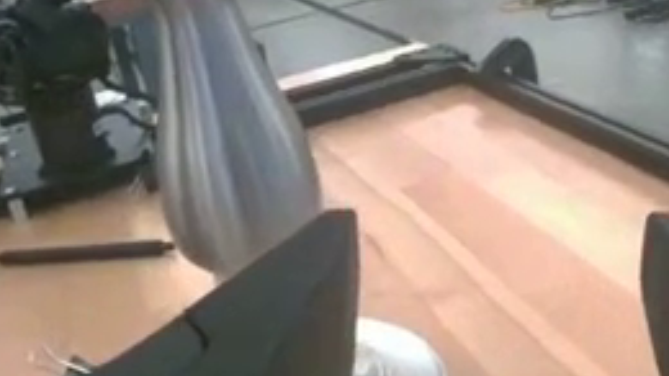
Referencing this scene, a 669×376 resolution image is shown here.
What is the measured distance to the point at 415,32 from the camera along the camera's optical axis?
3.831 meters

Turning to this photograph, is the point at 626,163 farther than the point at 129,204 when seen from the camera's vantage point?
No

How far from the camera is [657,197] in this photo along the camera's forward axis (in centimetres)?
52.1

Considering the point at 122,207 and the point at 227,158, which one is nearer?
the point at 227,158

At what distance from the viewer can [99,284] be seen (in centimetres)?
57.6

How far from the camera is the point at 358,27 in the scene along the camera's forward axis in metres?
4.010

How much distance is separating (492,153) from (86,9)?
349 millimetres

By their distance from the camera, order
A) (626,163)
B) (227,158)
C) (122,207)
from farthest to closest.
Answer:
(122,207) → (626,163) → (227,158)

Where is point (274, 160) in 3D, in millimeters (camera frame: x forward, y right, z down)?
(295, -20, -10)

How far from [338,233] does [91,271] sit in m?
0.523

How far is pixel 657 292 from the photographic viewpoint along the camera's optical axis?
3.89 inches

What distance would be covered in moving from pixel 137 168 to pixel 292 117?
462mm

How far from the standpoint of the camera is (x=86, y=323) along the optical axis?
1.740ft

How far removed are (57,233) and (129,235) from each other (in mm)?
71

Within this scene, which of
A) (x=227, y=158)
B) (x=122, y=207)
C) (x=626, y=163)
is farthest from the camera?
(x=122, y=207)

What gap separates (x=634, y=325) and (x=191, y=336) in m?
0.371

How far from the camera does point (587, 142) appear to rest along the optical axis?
61.9 centimetres

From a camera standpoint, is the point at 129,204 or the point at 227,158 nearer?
the point at 227,158

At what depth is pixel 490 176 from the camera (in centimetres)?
59.9

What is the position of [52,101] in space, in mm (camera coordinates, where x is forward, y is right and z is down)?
(721, -232, -73)

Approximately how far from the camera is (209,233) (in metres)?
0.302

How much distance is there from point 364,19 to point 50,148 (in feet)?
11.620

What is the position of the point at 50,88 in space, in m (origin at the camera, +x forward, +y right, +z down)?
(0.716, -0.233, -0.083)
